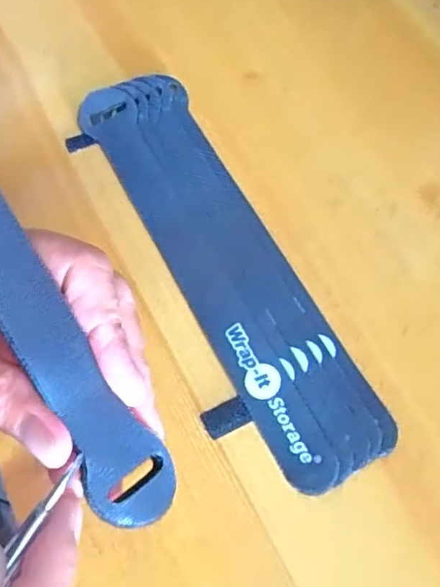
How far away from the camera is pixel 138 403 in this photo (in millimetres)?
167

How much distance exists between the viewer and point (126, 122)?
0.862 feet

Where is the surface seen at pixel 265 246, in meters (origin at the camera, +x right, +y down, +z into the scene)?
(0.019, -0.020, 0.237)

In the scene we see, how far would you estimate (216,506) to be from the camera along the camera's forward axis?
195 mm

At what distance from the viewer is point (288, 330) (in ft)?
0.719

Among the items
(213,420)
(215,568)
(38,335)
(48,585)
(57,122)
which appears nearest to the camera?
(48,585)

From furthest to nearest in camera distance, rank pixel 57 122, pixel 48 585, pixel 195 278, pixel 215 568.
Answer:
1. pixel 57 122
2. pixel 195 278
3. pixel 215 568
4. pixel 48 585

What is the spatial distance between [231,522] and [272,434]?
3.4 cm

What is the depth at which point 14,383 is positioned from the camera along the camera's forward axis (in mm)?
159

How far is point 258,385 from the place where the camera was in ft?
0.686

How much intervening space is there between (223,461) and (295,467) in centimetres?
2.6

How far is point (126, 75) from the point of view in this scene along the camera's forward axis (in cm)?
27.6

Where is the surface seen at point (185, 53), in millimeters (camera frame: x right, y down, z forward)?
(-18, -125, 291)

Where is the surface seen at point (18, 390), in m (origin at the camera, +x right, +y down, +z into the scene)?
(-0.059, 0.028, 0.158)

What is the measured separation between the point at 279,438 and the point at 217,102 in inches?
6.54

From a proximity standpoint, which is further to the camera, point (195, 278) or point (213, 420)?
point (195, 278)

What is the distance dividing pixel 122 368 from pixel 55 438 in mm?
27

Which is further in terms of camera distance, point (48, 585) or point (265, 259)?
point (265, 259)

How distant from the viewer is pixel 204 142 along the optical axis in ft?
0.856

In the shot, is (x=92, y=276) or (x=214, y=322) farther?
(x=214, y=322)

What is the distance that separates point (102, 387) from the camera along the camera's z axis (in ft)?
0.532

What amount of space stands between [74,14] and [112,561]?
0.269 metres
